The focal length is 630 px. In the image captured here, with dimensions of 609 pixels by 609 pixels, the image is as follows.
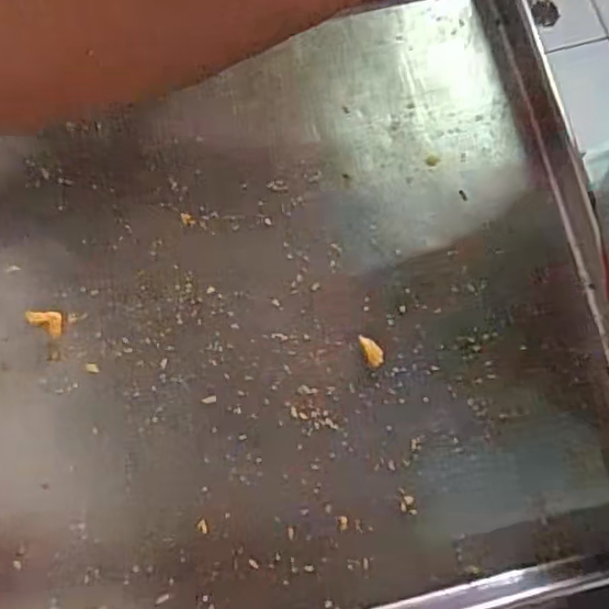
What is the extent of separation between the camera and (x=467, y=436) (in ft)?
1.372

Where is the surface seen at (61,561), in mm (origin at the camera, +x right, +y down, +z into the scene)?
(-147, 154, 367)

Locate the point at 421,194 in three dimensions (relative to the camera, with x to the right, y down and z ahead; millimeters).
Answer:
(77, -75, 438)

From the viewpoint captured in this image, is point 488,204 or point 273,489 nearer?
point 273,489

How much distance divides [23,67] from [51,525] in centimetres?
26.4

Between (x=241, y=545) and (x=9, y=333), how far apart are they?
0.197 m

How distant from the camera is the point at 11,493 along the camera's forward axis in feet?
1.217

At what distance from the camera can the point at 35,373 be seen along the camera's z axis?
38.3cm

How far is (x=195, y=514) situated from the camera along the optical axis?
0.385m

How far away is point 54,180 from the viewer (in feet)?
1.314

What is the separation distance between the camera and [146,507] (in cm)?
38.1

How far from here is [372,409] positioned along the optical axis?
0.411 m

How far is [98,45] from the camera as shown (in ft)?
0.926

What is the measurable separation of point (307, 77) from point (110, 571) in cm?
34.2

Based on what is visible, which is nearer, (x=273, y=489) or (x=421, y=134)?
(x=273, y=489)

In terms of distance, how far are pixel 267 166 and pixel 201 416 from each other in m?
0.172

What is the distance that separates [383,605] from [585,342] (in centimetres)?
20.9

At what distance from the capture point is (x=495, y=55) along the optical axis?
0.460 metres

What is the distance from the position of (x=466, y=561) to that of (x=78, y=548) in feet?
0.768

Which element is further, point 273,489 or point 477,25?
point 477,25

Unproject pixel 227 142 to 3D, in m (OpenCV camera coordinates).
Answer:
(-0.054, -0.110, 0.417)
